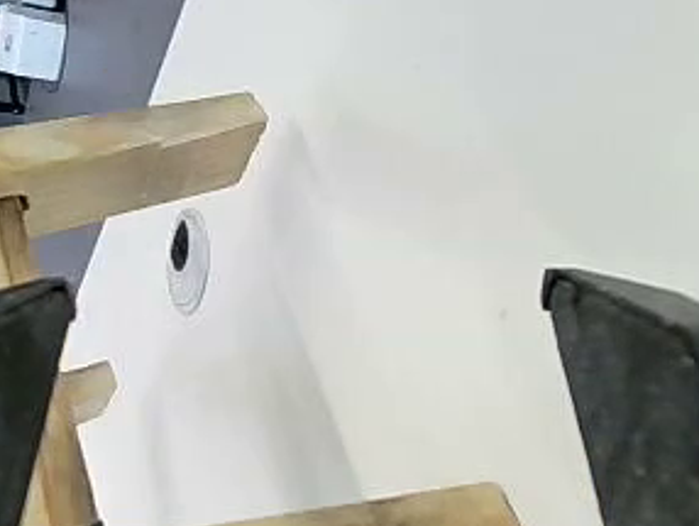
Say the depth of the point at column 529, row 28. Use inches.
The depth is 8.3 inches.
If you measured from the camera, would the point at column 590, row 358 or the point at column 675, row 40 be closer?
The point at column 590, row 358, I think.
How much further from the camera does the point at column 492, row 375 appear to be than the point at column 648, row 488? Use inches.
The gap is 5.6 inches.
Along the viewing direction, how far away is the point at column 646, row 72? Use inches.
Close to 7.2 inches.
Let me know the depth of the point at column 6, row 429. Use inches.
Roughly 3.2 inches from the viewpoint.
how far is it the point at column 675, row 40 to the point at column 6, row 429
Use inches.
I get 6.5 inches.
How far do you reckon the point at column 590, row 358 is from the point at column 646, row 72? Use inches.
Somewhere around 4.6 inches.
